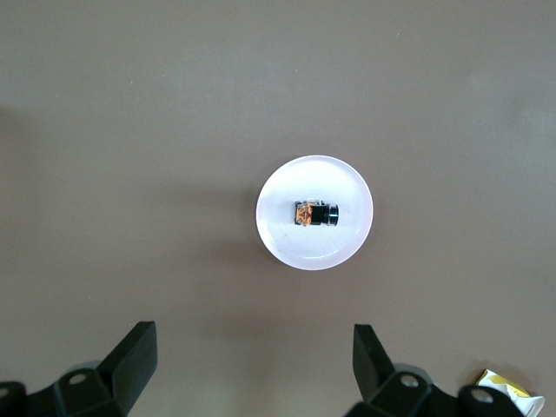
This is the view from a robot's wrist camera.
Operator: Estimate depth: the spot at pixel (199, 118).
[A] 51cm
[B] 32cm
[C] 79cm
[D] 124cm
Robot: A
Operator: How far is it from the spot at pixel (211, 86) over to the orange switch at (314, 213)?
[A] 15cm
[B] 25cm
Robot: B
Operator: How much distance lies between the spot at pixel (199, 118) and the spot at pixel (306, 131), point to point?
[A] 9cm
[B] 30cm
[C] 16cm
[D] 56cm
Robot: C
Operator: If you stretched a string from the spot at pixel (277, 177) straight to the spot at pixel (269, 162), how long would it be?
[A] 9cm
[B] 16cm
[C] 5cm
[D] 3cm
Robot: D
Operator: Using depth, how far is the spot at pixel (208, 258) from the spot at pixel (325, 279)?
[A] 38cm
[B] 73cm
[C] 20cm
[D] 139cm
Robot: C
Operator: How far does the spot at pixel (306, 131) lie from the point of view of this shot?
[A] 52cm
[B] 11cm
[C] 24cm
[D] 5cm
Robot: A
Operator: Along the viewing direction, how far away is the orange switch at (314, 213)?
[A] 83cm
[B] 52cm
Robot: B
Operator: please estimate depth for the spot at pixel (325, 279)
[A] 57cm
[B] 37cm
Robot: A
